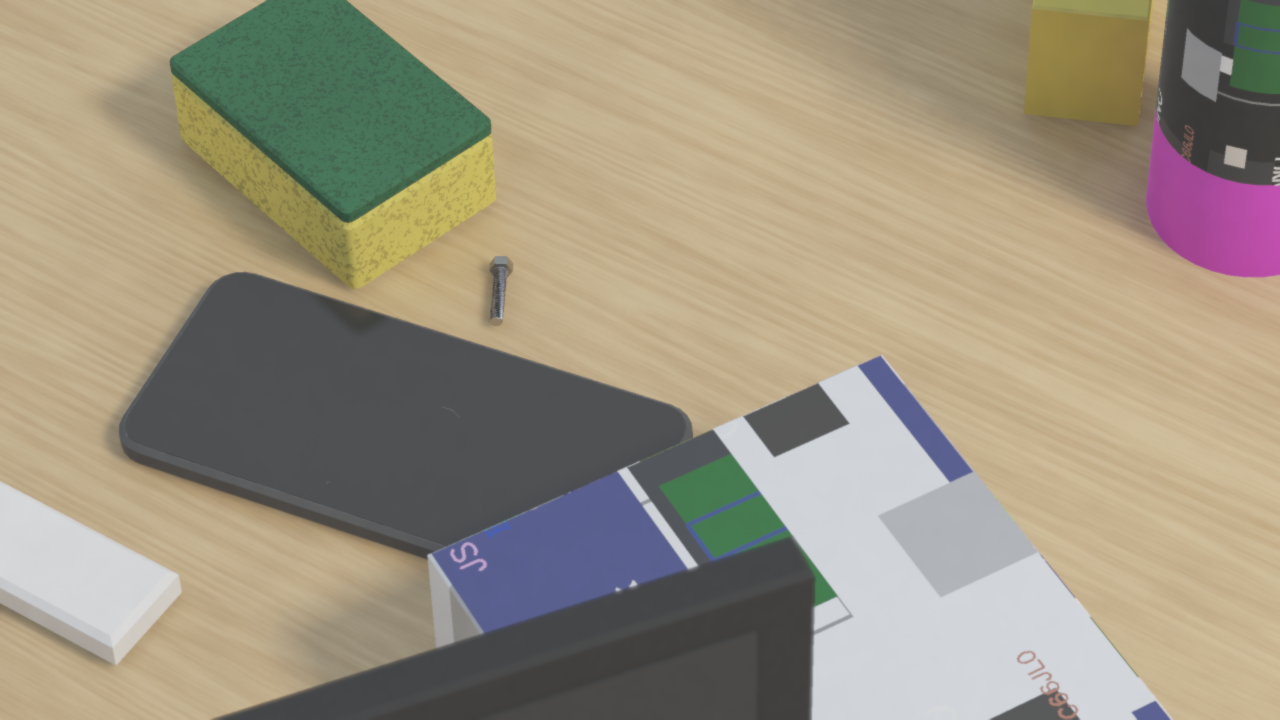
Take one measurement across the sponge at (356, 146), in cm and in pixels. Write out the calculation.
True size ≈ 9.4 cm
Edge pixels: (221, 28), (450, 229)
Size in the image = √((450 − 221)² + (229 − 28)²) = 305 px
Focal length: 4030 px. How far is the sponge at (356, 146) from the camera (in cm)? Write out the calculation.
Distance from the camera = focal length × true size / size in the image = 4030 × 9.4 / 305 = 124.2 cm
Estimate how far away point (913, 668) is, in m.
1.034
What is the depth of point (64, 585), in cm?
111.9
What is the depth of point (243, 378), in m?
1.172
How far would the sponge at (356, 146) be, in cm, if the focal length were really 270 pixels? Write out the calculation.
Distance from the camera = focal length × true size / size in the image = 270 × 9.4 / 305 = 8.3 cm
